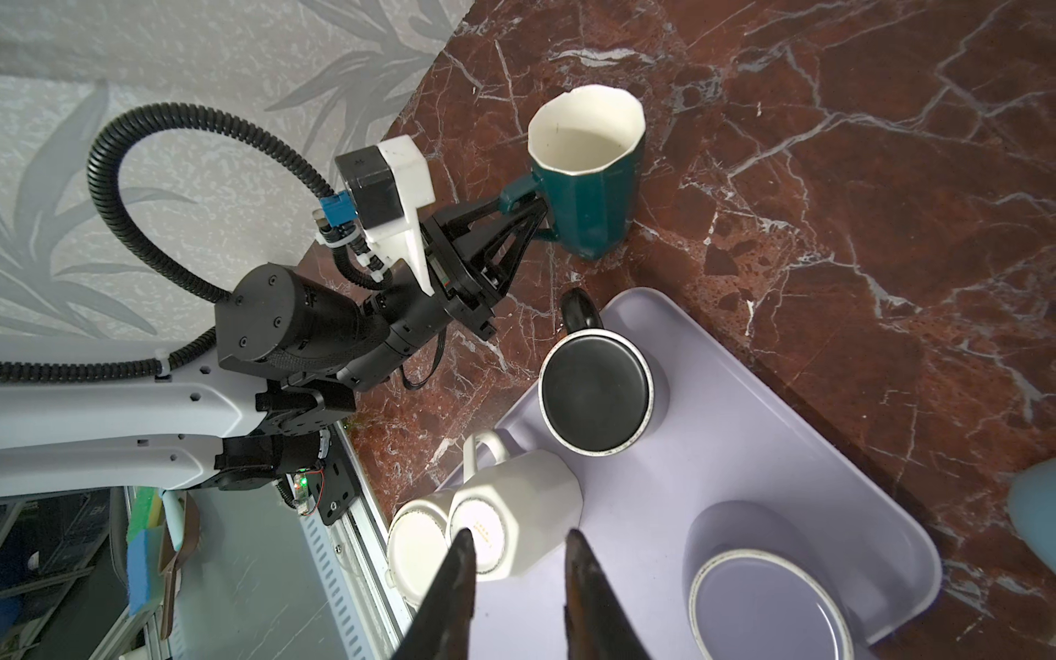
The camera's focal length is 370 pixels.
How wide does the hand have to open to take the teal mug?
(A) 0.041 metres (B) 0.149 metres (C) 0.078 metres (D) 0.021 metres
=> (C) 0.078 metres
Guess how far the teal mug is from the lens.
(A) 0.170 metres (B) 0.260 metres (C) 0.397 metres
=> (B) 0.260 metres
